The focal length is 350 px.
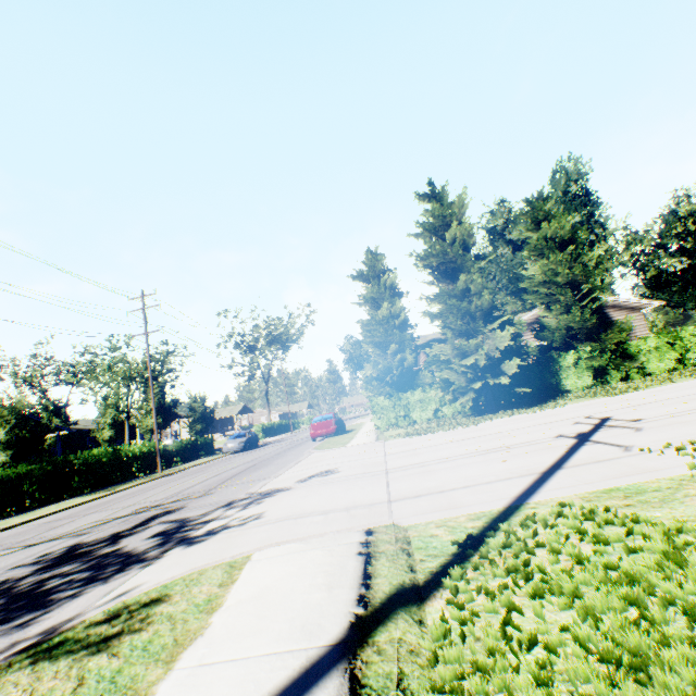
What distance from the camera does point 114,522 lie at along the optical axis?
27.7 feet

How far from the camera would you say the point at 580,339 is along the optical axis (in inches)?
811

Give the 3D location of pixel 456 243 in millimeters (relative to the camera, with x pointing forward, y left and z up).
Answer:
(16812, -5228, 5070)

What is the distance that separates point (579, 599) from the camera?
2.30 metres

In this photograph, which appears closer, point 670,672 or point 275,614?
point 670,672

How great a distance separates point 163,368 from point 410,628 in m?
32.3

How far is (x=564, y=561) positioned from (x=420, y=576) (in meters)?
1.16

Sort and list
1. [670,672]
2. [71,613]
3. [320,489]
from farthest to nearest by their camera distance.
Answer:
[320,489] → [71,613] → [670,672]

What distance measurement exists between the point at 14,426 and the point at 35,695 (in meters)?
24.3

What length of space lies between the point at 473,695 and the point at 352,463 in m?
8.32

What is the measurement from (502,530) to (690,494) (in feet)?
6.41

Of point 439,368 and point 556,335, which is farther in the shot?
point 556,335

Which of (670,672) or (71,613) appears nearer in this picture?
(670,672)

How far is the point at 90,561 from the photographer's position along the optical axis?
5473 millimetres

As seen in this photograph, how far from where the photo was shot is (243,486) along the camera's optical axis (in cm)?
988

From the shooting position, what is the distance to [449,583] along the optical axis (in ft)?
9.01

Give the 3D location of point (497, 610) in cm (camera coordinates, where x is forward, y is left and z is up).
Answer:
(233, -100, -176)

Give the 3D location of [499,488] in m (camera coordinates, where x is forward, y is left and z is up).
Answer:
(4.98, -2.17, -2.02)

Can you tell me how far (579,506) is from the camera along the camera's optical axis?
12.2 ft

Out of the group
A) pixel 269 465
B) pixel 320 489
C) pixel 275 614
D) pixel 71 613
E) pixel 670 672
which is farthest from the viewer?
pixel 269 465

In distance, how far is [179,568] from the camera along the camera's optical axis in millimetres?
4285

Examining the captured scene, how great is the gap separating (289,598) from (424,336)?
1145 inches

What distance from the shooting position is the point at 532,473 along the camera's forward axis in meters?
5.40
